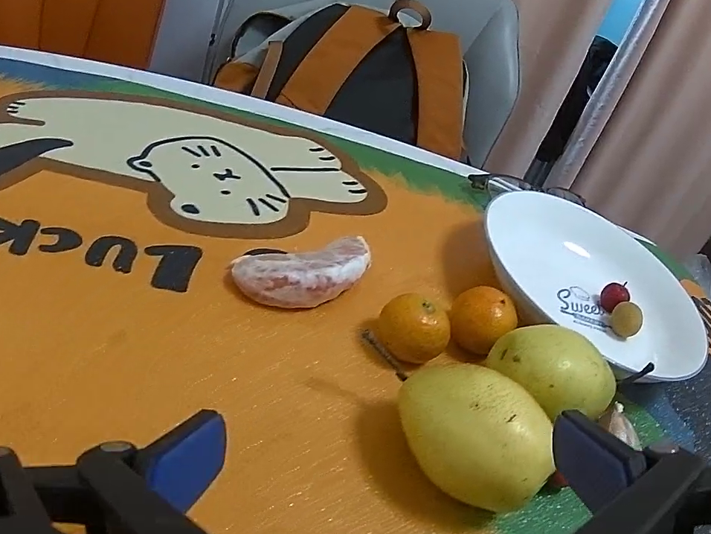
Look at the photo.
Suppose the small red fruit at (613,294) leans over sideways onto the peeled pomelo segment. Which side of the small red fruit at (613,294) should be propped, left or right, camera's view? Left
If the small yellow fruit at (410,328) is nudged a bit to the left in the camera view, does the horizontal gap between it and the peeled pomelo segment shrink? Yes
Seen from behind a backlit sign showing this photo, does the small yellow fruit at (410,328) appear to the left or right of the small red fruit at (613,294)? Right
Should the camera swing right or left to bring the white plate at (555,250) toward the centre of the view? Right
